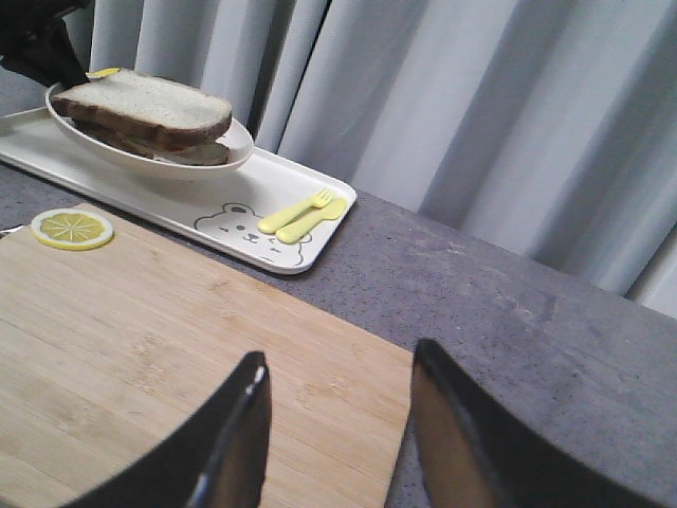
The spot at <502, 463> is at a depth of 68 mm.
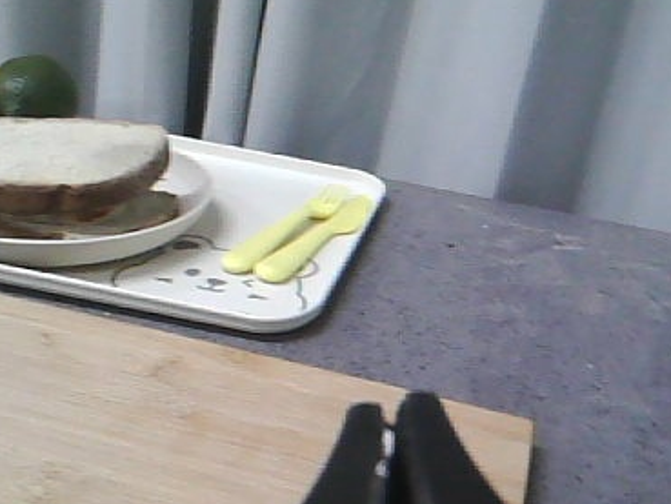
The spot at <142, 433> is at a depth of 379 mm.
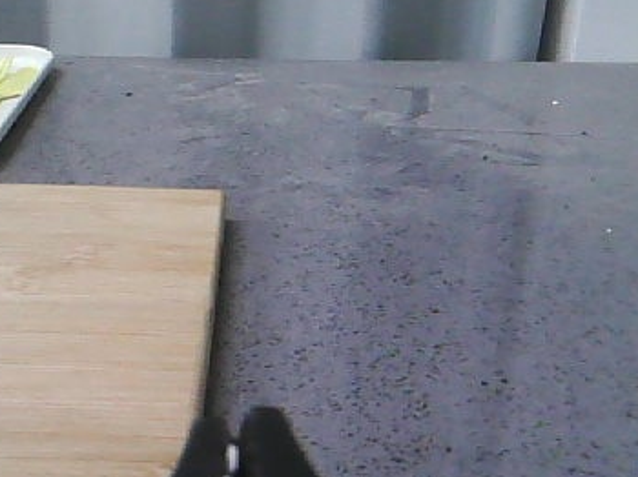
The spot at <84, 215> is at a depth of 369 mm.
